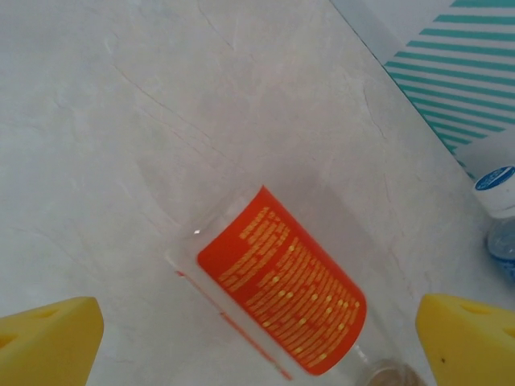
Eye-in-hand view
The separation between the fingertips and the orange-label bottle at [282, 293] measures 3.8 cm.
